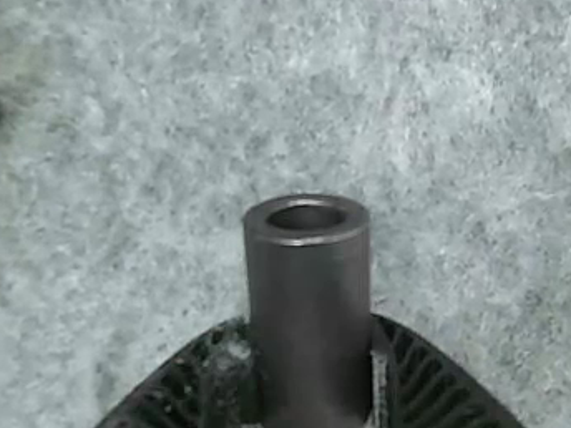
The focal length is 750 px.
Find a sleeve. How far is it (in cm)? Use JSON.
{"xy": [311, 306], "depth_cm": 11.0}
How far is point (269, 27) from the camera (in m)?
0.132
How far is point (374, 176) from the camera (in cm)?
14.0
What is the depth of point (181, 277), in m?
0.127
